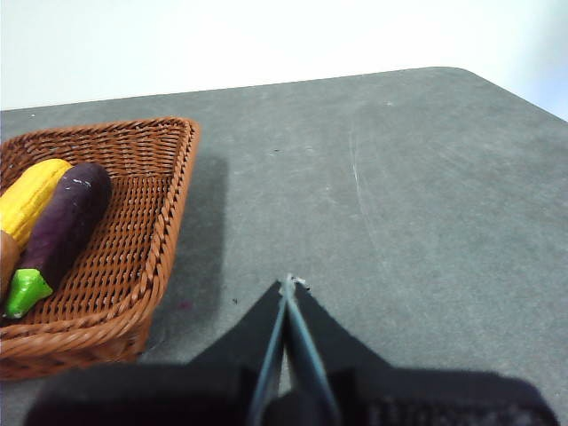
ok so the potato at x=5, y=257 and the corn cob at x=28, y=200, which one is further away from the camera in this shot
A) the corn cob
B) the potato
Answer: A
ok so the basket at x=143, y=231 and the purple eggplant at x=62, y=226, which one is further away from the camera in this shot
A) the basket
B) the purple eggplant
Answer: A
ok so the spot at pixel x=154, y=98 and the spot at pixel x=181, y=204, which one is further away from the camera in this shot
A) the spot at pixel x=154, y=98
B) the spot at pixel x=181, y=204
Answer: A
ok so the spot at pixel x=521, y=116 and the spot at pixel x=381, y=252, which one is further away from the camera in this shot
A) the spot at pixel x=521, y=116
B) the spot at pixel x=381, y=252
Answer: A
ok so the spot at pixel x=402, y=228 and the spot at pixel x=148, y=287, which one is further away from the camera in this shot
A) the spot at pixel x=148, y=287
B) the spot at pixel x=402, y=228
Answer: B
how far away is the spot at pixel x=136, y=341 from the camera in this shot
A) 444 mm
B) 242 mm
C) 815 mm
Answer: B
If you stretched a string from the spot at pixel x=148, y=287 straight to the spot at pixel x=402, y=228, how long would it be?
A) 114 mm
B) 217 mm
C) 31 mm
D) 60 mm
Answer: B
